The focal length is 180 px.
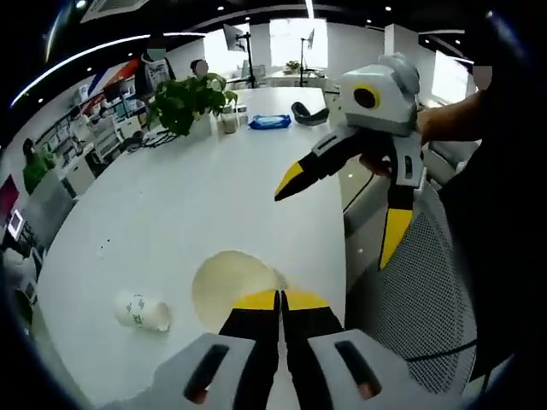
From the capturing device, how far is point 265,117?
738 mm

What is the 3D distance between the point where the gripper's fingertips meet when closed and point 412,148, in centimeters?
16.3

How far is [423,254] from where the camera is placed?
0.193m

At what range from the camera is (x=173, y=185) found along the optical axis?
18.77 inches

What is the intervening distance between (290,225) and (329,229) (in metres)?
0.079

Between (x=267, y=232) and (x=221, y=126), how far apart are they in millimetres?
581

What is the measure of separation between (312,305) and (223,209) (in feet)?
1.138

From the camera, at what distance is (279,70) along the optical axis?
4.193 metres

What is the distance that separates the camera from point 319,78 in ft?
8.201

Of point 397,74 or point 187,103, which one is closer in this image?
point 397,74

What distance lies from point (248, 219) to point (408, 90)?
0.351 m

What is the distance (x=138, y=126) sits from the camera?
2.110 m

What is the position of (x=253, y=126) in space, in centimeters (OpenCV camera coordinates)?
(-10.3, -32.8, 71.2)

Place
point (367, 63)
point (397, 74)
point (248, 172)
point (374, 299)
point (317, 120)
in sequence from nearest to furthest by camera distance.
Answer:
point (397, 74), point (374, 299), point (248, 172), point (317, 120), point (367, 63)

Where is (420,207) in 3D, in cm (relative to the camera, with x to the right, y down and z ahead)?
(21.8, 0.4, 21.3)

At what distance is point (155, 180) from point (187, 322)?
1.576 feet

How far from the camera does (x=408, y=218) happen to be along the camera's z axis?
111 millimetres

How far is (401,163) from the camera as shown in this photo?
12.9 centimetres

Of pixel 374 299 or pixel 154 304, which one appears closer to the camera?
pixel 154 304

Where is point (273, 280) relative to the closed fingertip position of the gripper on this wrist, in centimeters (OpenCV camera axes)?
(0.0, -0.1, -1.3)

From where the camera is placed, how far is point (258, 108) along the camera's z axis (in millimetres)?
969

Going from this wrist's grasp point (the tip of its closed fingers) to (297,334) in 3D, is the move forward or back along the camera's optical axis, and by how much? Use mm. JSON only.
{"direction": "back", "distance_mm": 64}

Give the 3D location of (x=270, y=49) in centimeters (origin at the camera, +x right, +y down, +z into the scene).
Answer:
(-21.1, -445.0, 378.9)

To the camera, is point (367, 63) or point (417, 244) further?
point (367, 63)

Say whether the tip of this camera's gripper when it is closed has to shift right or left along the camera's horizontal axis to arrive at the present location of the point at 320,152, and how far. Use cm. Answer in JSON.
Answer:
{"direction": "right", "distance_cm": 5.1}

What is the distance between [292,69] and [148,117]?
381.2 centimetres

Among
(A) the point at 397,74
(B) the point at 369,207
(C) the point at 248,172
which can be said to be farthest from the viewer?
(C) the point at 248,172
